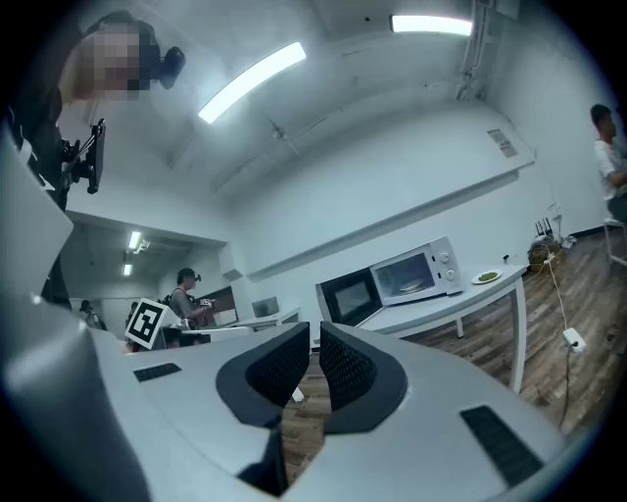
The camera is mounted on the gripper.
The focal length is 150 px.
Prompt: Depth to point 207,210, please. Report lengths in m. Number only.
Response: 2.14

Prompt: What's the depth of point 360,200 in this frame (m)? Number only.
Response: 1.86

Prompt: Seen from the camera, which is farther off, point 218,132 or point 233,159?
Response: point 233,159

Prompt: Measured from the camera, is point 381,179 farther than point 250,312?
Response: No.

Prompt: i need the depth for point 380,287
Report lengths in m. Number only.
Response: 0.77

